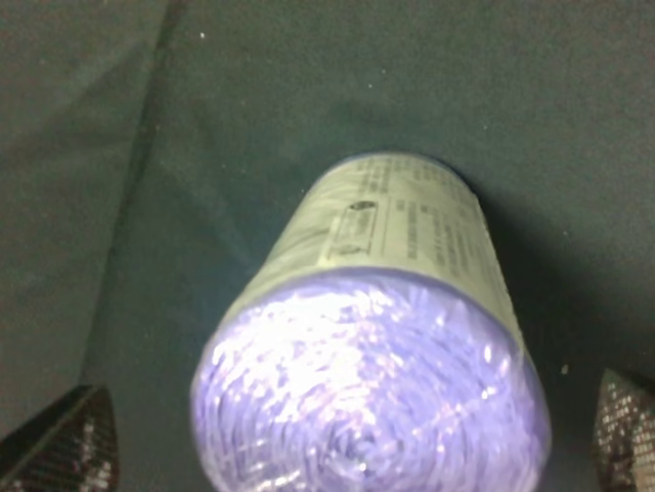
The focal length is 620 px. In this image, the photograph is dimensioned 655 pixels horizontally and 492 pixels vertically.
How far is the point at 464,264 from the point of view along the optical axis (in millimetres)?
119

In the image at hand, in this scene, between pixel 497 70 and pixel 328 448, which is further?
pixel 497 70

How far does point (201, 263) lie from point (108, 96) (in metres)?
0.07

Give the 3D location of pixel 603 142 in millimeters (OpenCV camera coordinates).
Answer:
(89, -34, 205)

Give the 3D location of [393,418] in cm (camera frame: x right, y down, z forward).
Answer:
(1.1, 2.9, 10.7)

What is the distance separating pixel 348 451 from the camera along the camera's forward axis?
111mm

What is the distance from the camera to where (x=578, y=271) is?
0.719 ft

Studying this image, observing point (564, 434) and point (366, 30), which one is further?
point (564, 434)

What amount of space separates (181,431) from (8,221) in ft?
0.35

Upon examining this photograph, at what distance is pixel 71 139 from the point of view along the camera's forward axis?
22.1 centimetres

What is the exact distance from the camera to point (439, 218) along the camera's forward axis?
5.53 inches

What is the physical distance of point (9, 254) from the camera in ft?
0.78

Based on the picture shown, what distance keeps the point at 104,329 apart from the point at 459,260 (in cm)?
17.1

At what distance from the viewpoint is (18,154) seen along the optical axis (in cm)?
22.5

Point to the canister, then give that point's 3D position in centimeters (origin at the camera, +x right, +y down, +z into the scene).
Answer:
[379, 359], at (0.8, 1.9, 10.4)

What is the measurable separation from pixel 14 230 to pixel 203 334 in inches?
3.13

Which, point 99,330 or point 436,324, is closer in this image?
point 436,324

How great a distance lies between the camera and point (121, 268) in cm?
23.6
